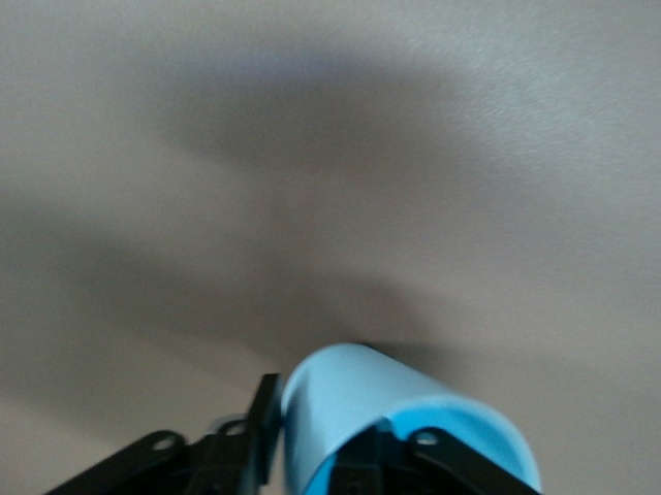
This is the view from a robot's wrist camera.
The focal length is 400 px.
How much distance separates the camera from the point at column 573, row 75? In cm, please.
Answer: Approx. 13.7 cm
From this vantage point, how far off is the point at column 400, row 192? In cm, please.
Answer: Approx. 16.2 cm
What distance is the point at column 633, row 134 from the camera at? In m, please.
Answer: Approx. 0.141 m
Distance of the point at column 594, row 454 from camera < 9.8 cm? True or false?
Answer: False
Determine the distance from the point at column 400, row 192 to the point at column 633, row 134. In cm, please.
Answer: Approx. 8.4 cm
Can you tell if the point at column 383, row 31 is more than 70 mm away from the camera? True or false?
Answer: True
